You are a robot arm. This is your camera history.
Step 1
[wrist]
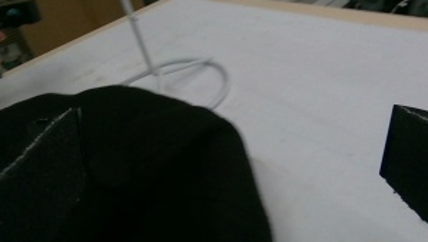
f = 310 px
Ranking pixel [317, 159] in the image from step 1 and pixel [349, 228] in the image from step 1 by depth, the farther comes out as pixel [317, 159] in the image from step 1.
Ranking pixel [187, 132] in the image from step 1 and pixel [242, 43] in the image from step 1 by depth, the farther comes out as pixel [242, 43] in the image from step 1.
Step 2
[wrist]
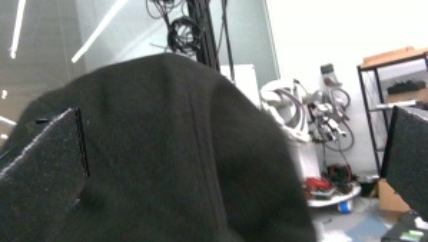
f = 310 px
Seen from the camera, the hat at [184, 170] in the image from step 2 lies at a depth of 134 mm.
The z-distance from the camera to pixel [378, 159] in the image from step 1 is 215 mm.
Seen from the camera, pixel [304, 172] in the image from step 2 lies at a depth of 3143 mm.
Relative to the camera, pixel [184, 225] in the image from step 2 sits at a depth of 122 mm.
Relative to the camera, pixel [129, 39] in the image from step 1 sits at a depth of 496 mm.
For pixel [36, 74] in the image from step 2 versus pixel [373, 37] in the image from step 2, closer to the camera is pixel [36, 74] in the image from step 2.
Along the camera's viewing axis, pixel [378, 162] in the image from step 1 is 213 mm out.
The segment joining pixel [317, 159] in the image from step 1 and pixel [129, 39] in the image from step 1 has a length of 378 mm.
